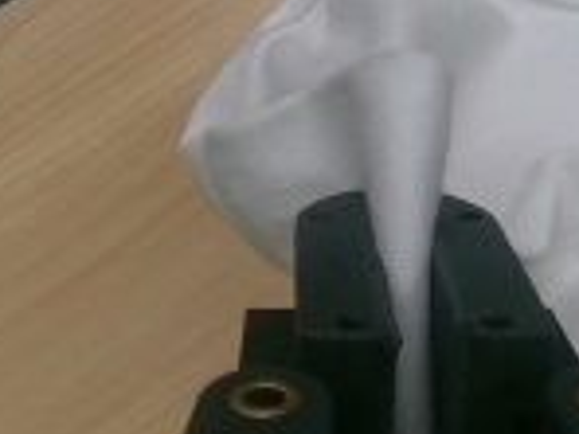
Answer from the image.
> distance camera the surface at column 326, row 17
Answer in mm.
Close to 115 mm.
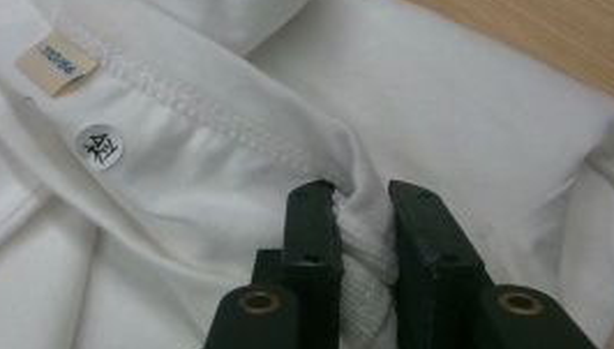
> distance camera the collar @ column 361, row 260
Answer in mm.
Close to 90 mm.
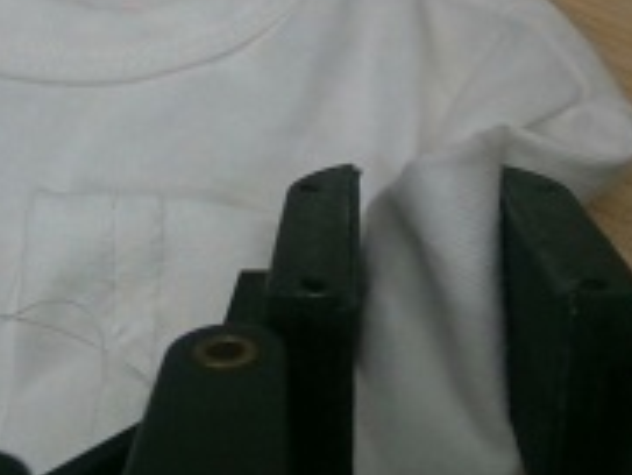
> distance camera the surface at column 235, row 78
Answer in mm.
Close to 118 mm.
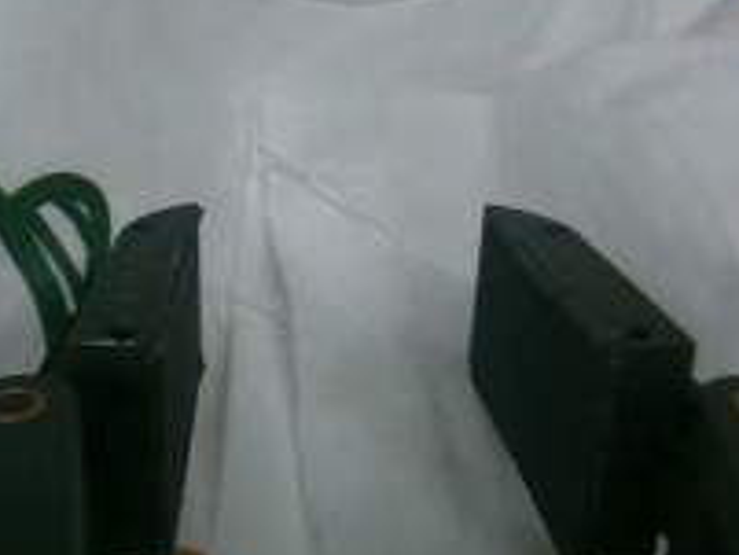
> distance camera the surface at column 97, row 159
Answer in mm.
Close to 92 mm.
